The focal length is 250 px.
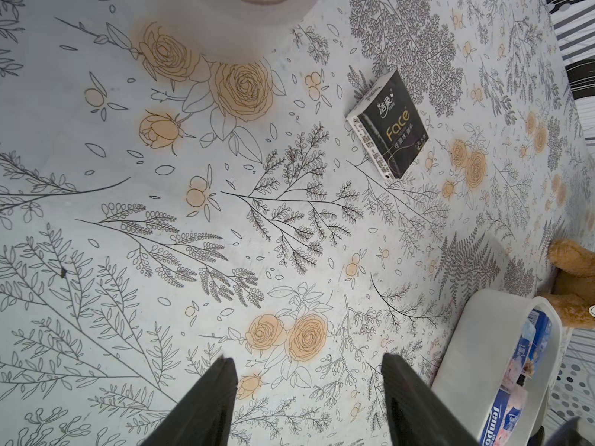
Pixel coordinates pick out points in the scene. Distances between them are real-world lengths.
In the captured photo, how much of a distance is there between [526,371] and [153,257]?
42.0 cm

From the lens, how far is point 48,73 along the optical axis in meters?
0.119

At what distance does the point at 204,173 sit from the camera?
0.510ft

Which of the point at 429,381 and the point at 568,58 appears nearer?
the point at 429,381

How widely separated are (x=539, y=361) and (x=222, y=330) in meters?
0.397

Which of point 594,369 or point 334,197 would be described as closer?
point 334,197

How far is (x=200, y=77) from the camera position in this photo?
0.147 metres

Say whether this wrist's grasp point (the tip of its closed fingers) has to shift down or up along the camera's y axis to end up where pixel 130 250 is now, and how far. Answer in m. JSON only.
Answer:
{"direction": "up", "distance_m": 0.037}

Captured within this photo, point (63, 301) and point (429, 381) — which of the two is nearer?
point (63, 301)

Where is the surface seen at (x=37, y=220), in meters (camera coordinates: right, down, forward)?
(-0.125, -0.001, 0.124)

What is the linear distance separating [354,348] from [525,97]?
376 mm

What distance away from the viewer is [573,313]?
410 mm

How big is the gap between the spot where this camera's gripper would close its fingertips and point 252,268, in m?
0.092

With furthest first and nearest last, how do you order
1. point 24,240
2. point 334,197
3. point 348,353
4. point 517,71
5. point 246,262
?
point 517,71 > point 348,353 > point 334,197 > point 246,262 > point 24,240

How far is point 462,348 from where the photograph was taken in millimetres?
299

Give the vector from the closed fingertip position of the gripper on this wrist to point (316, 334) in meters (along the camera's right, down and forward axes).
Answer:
(0.014, 0.038, 0.119)

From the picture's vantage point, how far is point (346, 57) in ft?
0.628

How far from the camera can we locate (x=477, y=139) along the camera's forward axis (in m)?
0.287

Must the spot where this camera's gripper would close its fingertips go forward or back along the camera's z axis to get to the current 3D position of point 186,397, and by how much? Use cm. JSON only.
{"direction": "back", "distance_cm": 2.3}

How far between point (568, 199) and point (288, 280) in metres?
0.582

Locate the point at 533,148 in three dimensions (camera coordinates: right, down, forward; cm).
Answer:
(34.3, -10.1, 35.6)

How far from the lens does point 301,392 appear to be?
0.707 feet

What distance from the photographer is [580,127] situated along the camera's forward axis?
433 mm

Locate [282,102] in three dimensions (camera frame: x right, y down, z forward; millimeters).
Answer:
(-10, -77, 172)

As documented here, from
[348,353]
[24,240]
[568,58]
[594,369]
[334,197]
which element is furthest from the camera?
[594,369]

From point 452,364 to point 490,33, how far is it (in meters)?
0.359

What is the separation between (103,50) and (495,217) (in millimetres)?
424
